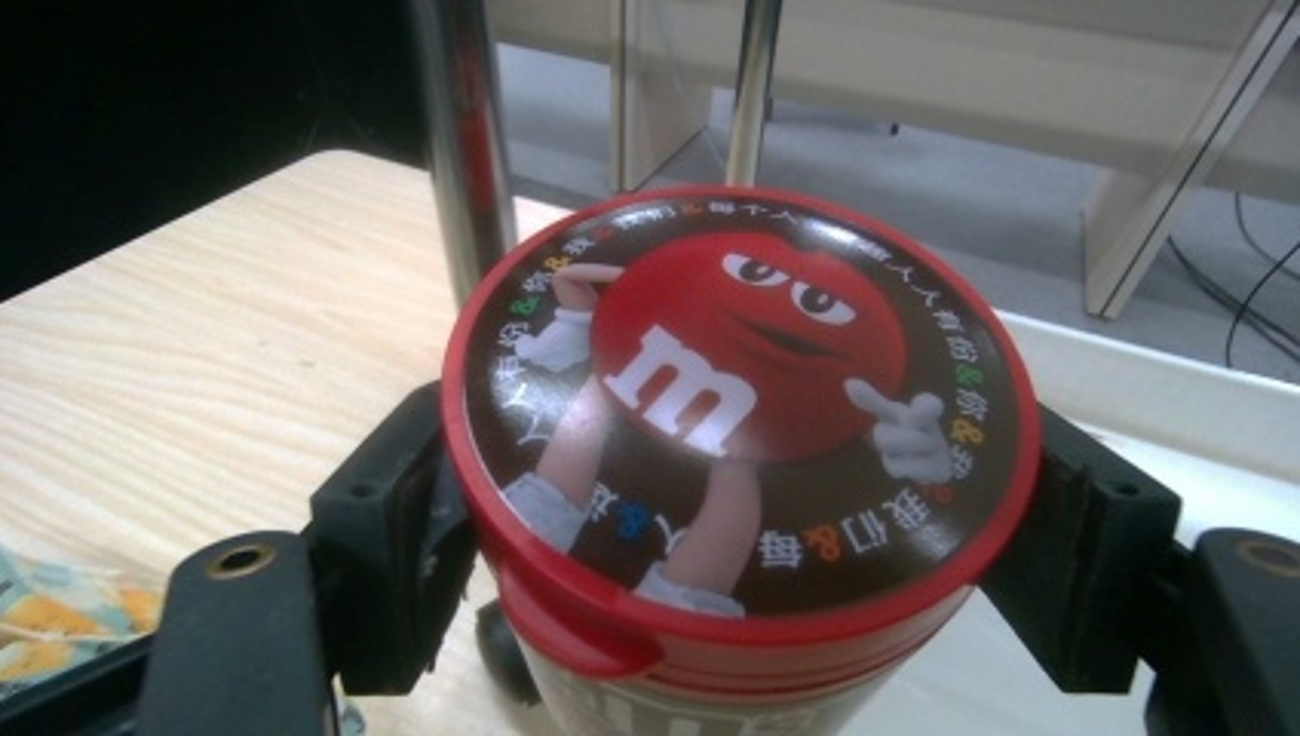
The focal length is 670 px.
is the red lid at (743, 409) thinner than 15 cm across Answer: Yes
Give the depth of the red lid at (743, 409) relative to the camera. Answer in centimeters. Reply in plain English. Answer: Its depth is about 7.2 cm.
